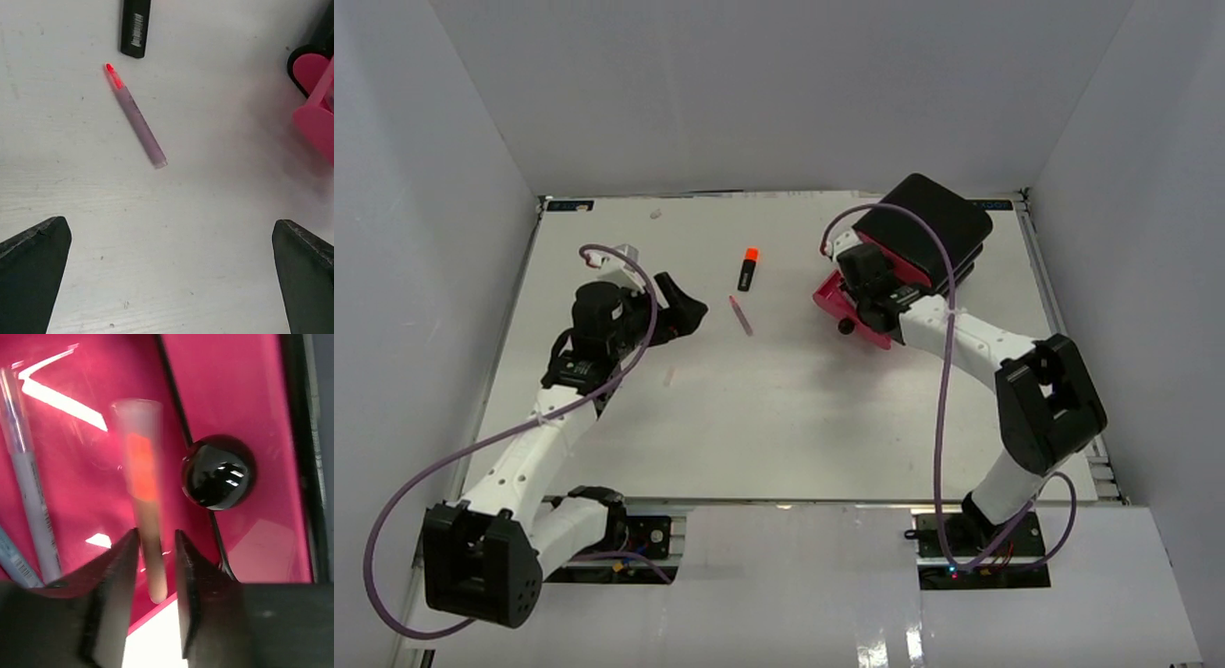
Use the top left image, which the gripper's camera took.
(1) How much does the wrist need to advance for the fingertips to be even with the orange-capped highlighter seen at (136,7)?
Solution: 270 millimeters
(2) How much approach distance remains between the fingertips and the thin pinkish pen seen at (137,116)?
Solution: 183 millimeters
(3) Q: lateral offset of the orange-capped highlighter seen at (136,7) from the end effector's fingertips.
Solution: 40 millimeters left
(4) How far must the arm move sideways so the gripper is aligned with the thin pinkish pen seen at (137,116)?
Solution: 37 millimeters left
